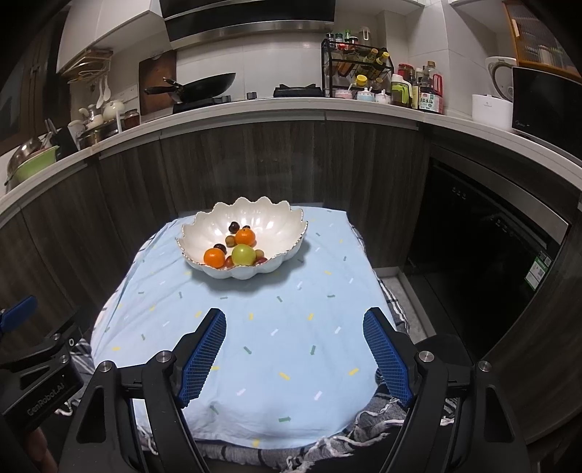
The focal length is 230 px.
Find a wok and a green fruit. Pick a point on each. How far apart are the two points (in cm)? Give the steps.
Wok: at (209, 87), depth ~ 72.5 cm
Green fruit: at (243, 255), depth ~ 42.7 cm
Gap in the image plane ~ 75.4 cm
Depth gap = 72.5 - 42.7 = 29.8 cm
Total distance = sqrt(gap in the image plane**2 + depth gap**2) = sqrt(75.4**2 + 29.8**2) = 81.1 cm
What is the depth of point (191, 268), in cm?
45.7
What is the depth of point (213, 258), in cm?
43.4
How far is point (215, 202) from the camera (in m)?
0.807
